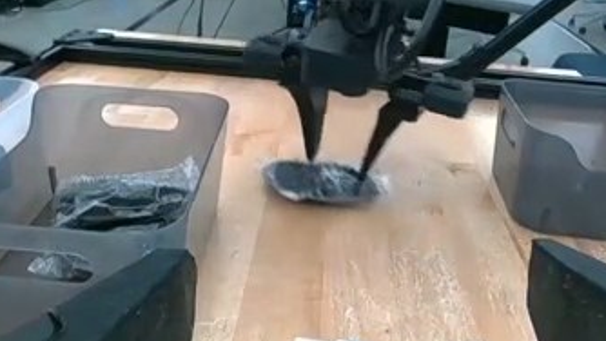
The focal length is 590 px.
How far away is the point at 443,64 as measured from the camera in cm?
80.8

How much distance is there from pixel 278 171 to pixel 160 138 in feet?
0.342

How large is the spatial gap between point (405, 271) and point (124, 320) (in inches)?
13.69

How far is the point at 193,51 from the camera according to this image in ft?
2.642

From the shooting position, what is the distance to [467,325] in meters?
0.360

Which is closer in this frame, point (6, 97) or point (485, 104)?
point (6, 97)

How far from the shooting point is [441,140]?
0.619m

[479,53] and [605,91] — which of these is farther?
[479,53]

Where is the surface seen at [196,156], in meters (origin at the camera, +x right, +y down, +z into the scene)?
(-0.083, -0.011, 0.458)

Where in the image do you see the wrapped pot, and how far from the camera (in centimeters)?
(329, 184), 48.8 centimeters

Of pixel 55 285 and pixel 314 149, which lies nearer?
pixel 55 285

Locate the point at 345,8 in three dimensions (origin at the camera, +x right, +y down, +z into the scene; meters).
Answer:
(0.029, -0.111, 0.400)

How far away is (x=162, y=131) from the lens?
0.455 meters

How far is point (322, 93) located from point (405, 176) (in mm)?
114

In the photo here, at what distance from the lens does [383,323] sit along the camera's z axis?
35.7 centimetres

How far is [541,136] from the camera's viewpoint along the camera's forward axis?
0.428m

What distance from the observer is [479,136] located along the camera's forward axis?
25.06 inches

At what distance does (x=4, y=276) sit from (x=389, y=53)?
270mm
